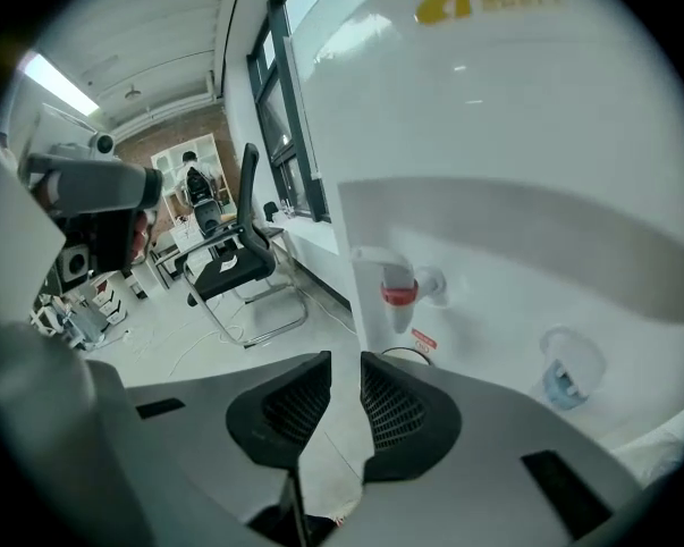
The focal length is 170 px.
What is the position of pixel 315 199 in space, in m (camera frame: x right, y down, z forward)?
(-0.228, -0.643, 1.400)

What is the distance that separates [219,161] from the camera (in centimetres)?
201.1

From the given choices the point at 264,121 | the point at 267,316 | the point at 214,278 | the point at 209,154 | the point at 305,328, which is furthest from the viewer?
the point at 209,154

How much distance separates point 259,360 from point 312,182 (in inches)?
53.72

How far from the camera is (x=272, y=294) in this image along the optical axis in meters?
1.380

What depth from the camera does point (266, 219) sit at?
2.016 meters

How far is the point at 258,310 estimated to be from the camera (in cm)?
123.1

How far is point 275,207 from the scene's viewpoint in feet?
6.556

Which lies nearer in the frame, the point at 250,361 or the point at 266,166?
the point at 250,361

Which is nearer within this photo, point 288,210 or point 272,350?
point 272,350

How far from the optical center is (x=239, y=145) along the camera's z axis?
1.734 metres

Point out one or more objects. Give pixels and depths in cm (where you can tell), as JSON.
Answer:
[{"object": "black office chair", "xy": [235, 261], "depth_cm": 89.8}, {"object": "red tap", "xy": [396, 292], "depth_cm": 10.9}, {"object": "white water dispenser", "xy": [525, 148]}, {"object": "clear plastic cup", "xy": [571, 370]}]

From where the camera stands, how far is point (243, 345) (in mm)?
905

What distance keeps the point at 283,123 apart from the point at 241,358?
6.827 ft

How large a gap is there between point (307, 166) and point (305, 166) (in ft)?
0.064

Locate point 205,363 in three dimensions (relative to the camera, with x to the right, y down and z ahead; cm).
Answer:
(-87.6, 58.4, 86.4)

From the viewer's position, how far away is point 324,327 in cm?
100.8

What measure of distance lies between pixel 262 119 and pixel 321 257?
1.984 meters
